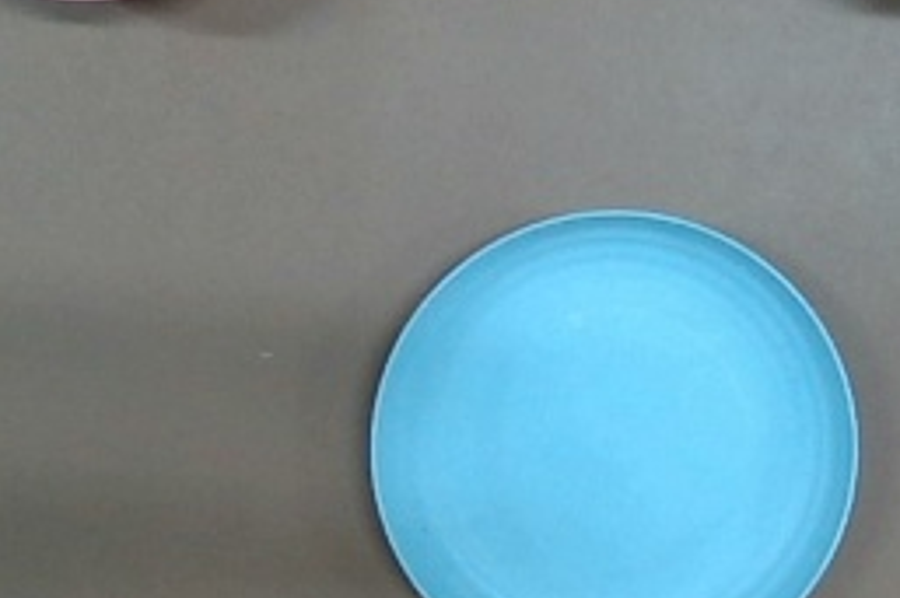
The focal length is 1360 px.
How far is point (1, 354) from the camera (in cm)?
56.3
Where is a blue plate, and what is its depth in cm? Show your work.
Location: (614, 400)
Endpoints: (372, 451), (856, 451)
Apparent span = 856 - 372 = 484 px
Actual span ≈ 20.1 cm
Depth = focal length * actual span / apparent span = 1360 * 20.1 / 484 = 56.5 cm
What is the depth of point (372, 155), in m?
0.555
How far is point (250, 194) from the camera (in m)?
0.556
